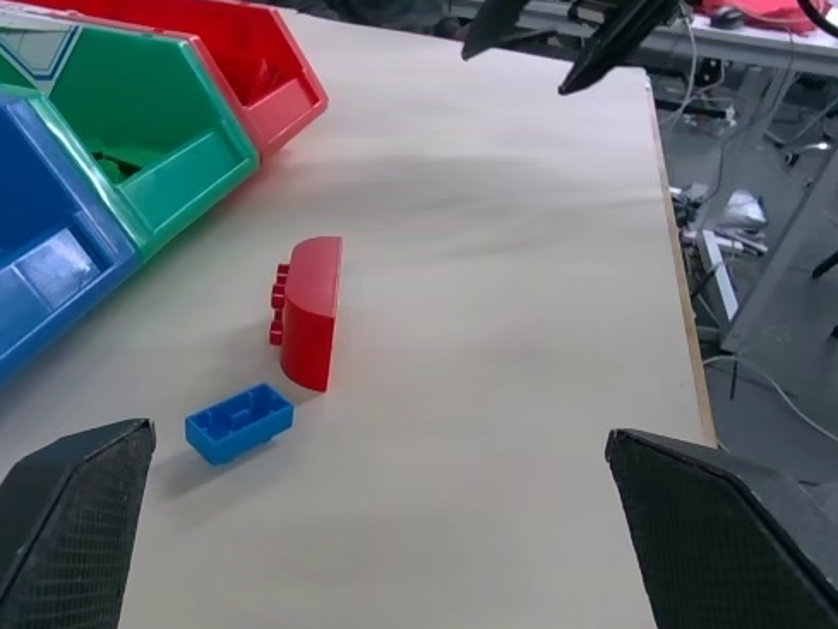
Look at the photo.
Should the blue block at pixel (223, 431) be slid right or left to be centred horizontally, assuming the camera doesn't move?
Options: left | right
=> right
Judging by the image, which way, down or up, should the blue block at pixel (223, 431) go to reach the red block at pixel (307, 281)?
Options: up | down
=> up
